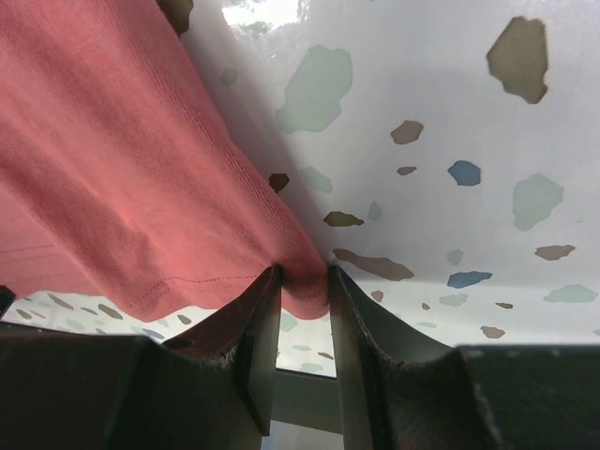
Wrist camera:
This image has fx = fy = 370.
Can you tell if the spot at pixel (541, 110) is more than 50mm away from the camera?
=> Yes
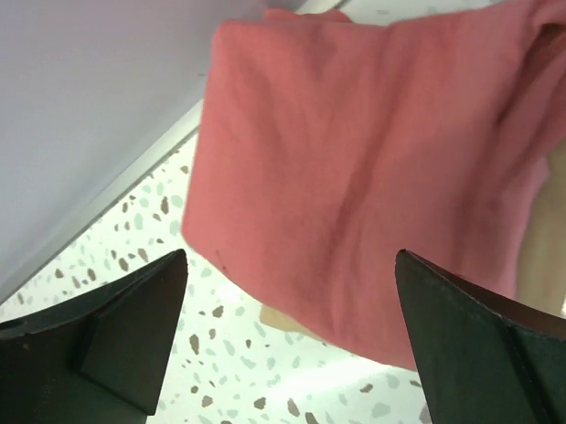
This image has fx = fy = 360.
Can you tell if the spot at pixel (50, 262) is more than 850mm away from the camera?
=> No
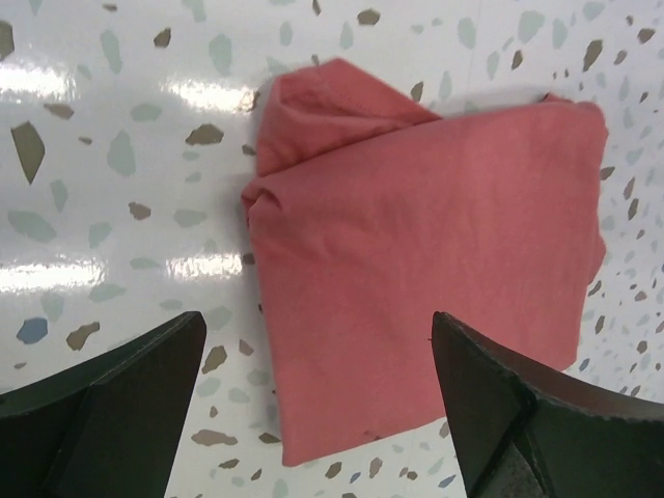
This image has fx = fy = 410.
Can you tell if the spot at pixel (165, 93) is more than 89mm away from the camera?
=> Yes
